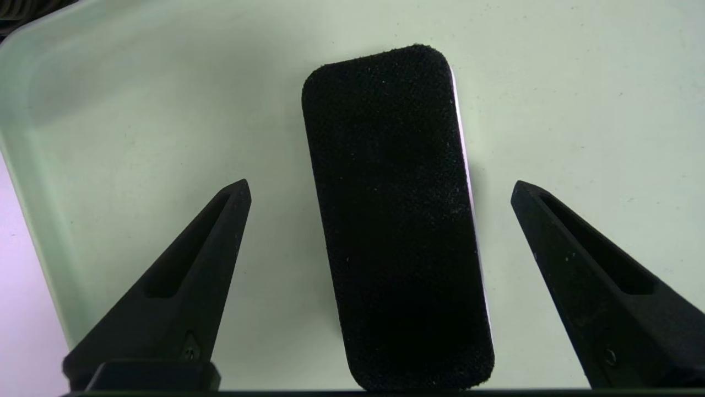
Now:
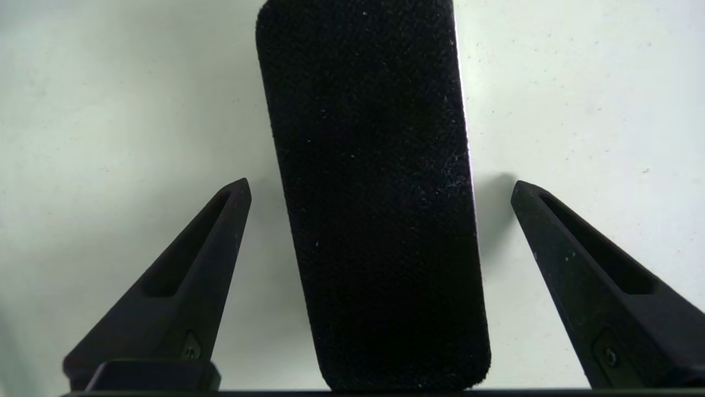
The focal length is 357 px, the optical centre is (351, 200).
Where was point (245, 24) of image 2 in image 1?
[292, 87]
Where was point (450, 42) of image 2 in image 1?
[450, 101]
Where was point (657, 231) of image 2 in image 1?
[644, 252]
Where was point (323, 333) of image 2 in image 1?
[351, 334]
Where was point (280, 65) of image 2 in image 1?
[319, 121]
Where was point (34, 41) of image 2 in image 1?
[129, 103]
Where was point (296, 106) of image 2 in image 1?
[331, 151]
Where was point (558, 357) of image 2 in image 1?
[562, 367]
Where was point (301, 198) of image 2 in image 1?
[334, 223]
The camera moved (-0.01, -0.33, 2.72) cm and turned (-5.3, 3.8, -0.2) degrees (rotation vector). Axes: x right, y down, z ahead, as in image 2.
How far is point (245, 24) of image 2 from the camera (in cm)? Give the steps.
Match in image 1: (292, 87)
Lens distortion: small
With the camera's turn undone = (292, 87) rotated by (5.3, -3.8, 0.2) degrees = (265, 47)
Disparity in y = 47 - 24 = 23 px
Pixels from centre = 47 - 200 = -153 px
Depth = (focal length * move down - pixels from centre * move ahead) / disparity = (357 * (-0.33) - (-153) * 2.72) / 23 = (-117.81 - (-416.16)) / 23 = 298.35 / 23 = 13.0 cm
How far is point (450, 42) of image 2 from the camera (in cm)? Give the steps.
Match in image 1: (450, 101)
Lens distortion: small
With the camera's turn undone = (450, 101) rotated by (5.3, -3.8, 0.2) degrees = (428, 67)
Disparity in y = 67 - 42 = 25 px
Pixels from centre = 67 - 200 = -133 px
Depth = (focal length * move down - pixels from centre * move ahead) / disparity = (357 * (-0.33) - (-133) * 2.72) / 25 = (-117.81 - (-361.76)) / 25 = 243.95 / 25 = 9.8 cm
